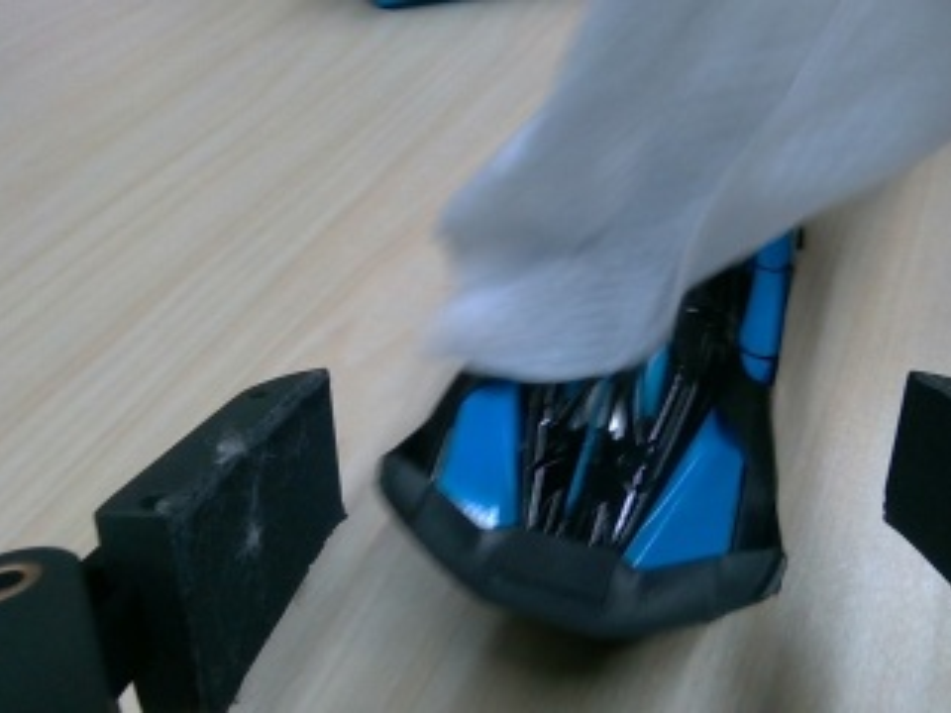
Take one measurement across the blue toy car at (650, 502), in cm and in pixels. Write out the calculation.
Actual size ≈ 4.7 cm
Edges: (596, 378), (702, 621)
Apparent size = √((702 - 596)² + (621 - 378)²) = 265 px
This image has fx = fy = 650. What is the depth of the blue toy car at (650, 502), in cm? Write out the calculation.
Depth = focal length × actual size / apparent size = 650 × 4.7 / 265 = 11.5 cm
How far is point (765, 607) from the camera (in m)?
0.126
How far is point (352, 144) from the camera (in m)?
0.230
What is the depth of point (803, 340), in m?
0.164
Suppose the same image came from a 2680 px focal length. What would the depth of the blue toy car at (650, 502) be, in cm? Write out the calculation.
Depth = focal length × actual size / apparent size = 2680 × 4.7 / 265 = 47.5 cm
